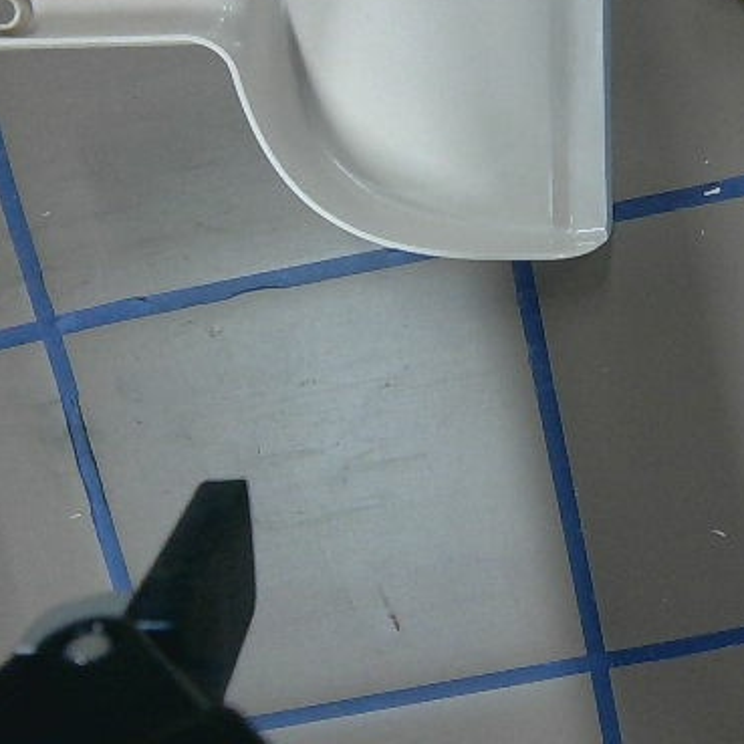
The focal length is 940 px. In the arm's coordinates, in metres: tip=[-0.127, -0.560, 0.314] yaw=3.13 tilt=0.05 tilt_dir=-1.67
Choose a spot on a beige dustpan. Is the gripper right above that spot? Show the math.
Beige dustpan: at (410, 19)
Spot straight below the gripper: (502, 245)
Error right in the picture ~ -0.042 m
Error up in the picture ~ 0.106 m
Picture right, in the arm's axes = (cos(yaw), sin(yaw)) = (cos(3.13), sin(3.13)) = (-1.000, 0.012)
Picture up, in the arm's axes = (-sin(yaw), cos(yaw)) = (-0.012, -1.000)
Move = error right * picture right + error up * picture up = -0.042 * (-1.000, 0.012) + 0.106 * (-0.012, -1.000) = (0.041, -0.107) m
Target = tip + move = (-0.127, -0.560) + (0.041, -0.107) = (-0.086, -0.667) m
Length of the move = sqrt(0.041**2 + (-0.107)**2) = 0.115 m
Lined up (within 0.02 m)? 0.115 >= 0.02, so no
